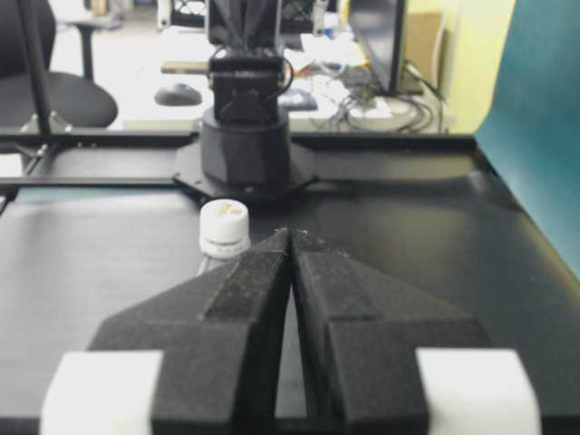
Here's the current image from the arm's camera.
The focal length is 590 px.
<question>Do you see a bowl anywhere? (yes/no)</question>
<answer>no</answer>
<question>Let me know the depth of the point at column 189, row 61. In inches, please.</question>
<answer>55.8 inches</answer>
